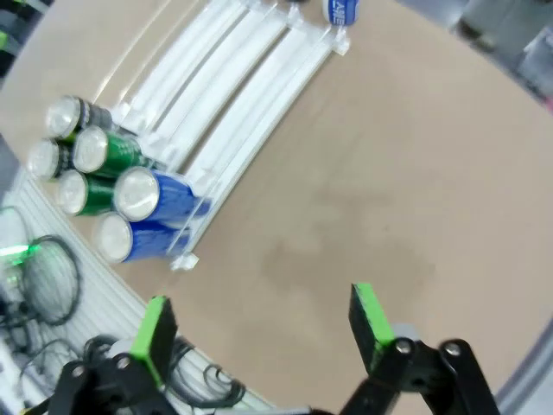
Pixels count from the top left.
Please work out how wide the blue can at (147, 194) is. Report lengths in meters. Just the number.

0.05

